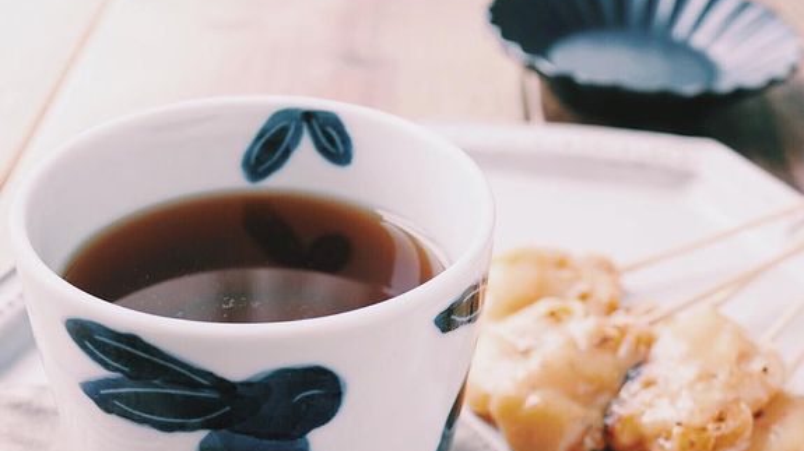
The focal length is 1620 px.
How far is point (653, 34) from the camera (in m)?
0.52
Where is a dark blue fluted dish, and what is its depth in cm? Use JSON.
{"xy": [642, 39], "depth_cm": 51.8}
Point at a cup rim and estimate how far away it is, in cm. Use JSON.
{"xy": [249, 328], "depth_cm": 24.9}
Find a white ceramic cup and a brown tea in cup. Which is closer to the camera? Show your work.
White ceramic cup: pixel (259, 390), depth ≈ 25.5 cm
Brown tea in cup: pixel (253, 257), depth ≈ 31.0 cm
Depths: 25.5 < 31.0
Answer: white ceramic cup
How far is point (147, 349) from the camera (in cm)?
25.1
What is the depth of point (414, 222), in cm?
31.4
